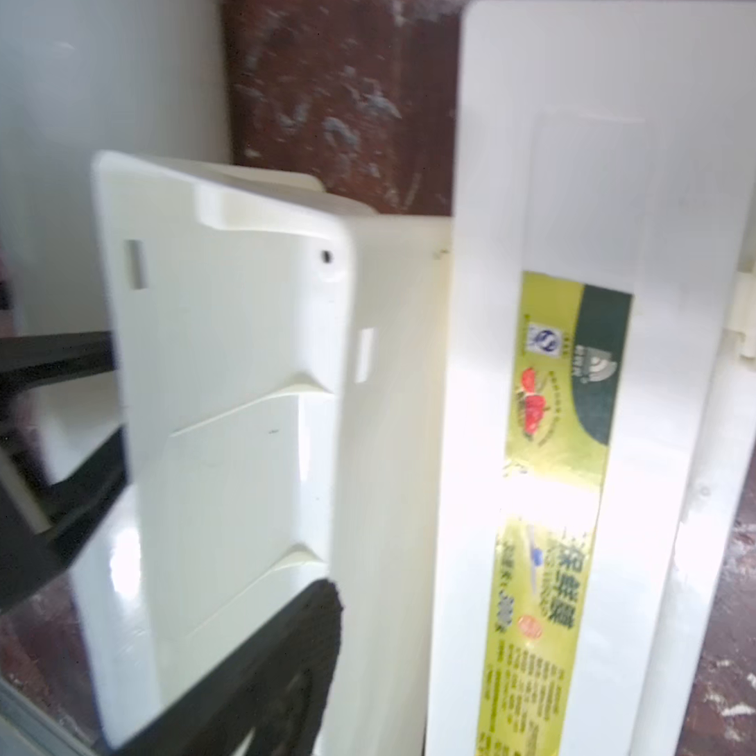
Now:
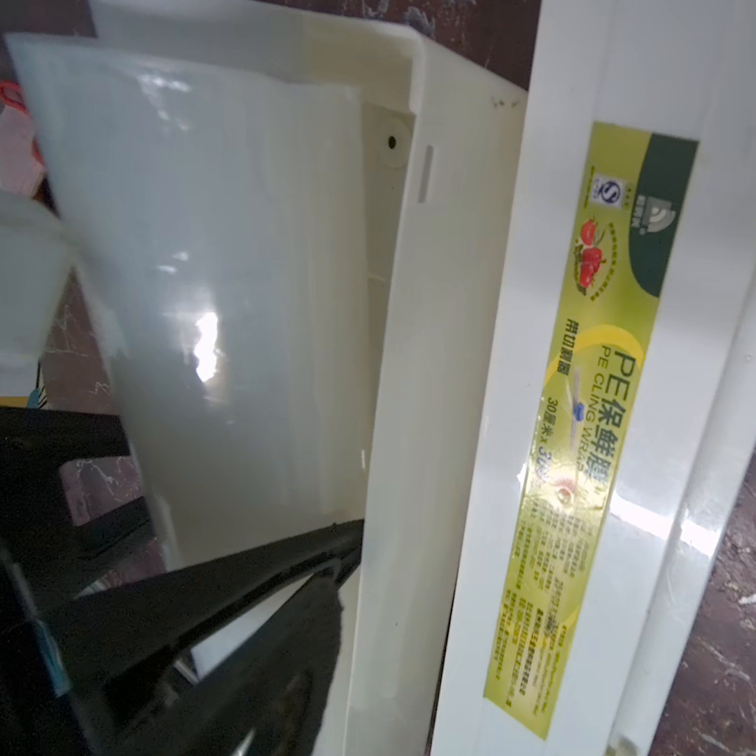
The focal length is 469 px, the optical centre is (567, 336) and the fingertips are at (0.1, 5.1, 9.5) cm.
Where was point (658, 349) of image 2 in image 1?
[612, 494]
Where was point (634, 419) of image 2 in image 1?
[596, 563]
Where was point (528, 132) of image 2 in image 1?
[456, 279]
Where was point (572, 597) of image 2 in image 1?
[549, 739]
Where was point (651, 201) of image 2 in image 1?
[590, 351]
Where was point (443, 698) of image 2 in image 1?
out of view
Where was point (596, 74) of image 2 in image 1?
[521, 226]
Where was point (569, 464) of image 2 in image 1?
[532, 609]
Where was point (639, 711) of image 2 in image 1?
out of view
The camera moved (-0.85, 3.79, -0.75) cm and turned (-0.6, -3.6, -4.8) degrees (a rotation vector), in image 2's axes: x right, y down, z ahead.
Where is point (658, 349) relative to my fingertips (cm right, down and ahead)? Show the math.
Match in image 1: (612, 494)
Lens distortion: small
Without the rotation = (612, 494) rotated by (0.6, 3.6, 4.8) degrees = (628, 494)
Shift in y = 494 - 349 = 145 px
Pixels from centre = 494 - 336 = 158 px
Depth = (focal length × move down - pixels from centre × move ahead) / shift = (469 × 3.79 - 158 × (-0.75)) / 145 = (1777.51 - (-118.5)) / 145 = 1896.01 / 145 = 13.1 cm
Right of the camera = (x - centre x) × depth / focal length = (658 - 567) × 13.1 / 469 = 2.5 cm
Down from the camera = (y - centre y) × depth / focal length = (349 - 336) × 13.1 / 469 = 0.4 cm
From the fingertips = (right, down, depth) - fingertips = (2.5, 0.4, 13.1) - (0.1, 5.1, 9.5) = (2.4, -4.7, 3.6) cm
Between the fingers? no
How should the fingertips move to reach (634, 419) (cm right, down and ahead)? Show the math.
Match in image 1: (596, 563)
Lens distortion: small
Without the rotation = (596, 563) rotated by (0.6, 3.6, 4.8) degrees = (607, 561)
Shift in y = 561 - 419 = 142 px
Pixels from centre = 561 - 336 = 225 px
Depth = (focal length × move down - pixels from centre × move ahead) / shift = (469 × 3.79 - 225 × (-0.75)) / 142 = (1777.51 - (-168.75)) / 142 = 1946.26 / 142 = 13.7 cm
Right of the camera = (x - centre x) × depth / focal length = (634 - 567) × 13.7 / 469 = 2.0 cm
Down from the camera = (y - centre y) × depth / focal length = (419 - 336) × 13.7 / 469 = 2.4 cm
From the fingertips = (right, down, depth) - fingertips = (2.0, 2.4, 13.7) - (0.1, 5.1, 9.5) = (1.9, -2.7, 4.2) cm
Between the fingers? no
